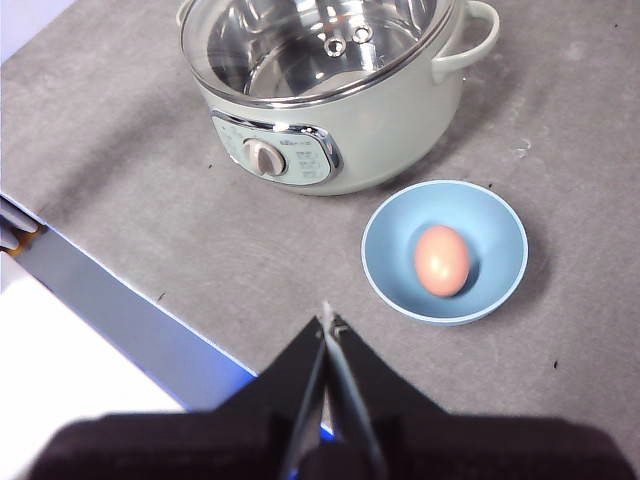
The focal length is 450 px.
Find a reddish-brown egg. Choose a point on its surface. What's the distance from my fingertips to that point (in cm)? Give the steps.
Where the fingertips would meet: at (327, 325), depth ≈ 13.4 cm
Reddish-brown egg: at (442, 260), depth ≈ 35.1 cm
Forward = object depth - fingertip depth = 35.1 - 13.4 = 21.7 cm
Right of the fingertips ≈ 8.9 cm
Down from the fingertips ≈ -0.9 cm
Distance = √(forward² + right² + down²) = √(21.7² + 8.9² + (-0.9)²) = 23.5 cm
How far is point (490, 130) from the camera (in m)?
0.448
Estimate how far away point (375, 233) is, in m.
0.365
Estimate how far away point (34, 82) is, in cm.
67.3
